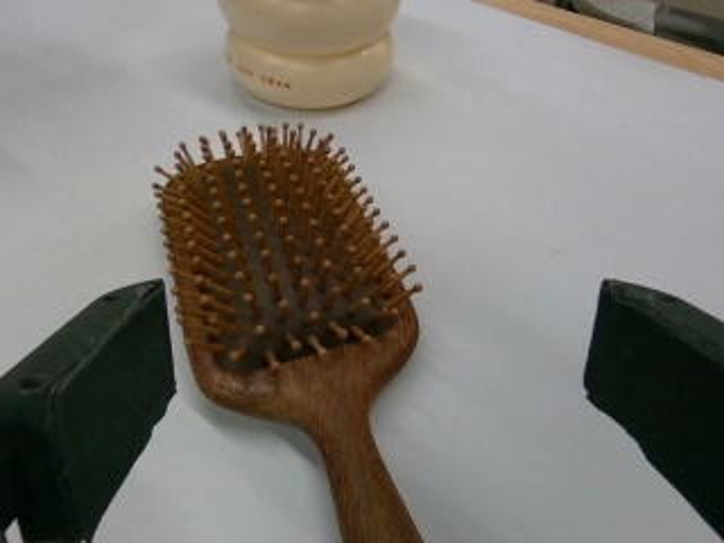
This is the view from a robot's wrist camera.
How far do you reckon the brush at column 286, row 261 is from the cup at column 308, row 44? 13.5cm
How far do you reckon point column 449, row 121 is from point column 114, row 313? 25.2cm
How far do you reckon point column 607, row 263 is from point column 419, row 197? 9.0cm
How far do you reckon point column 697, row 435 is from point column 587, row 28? 43.3cm
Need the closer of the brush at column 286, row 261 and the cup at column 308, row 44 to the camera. the brush
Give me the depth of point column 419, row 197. 24.6cm
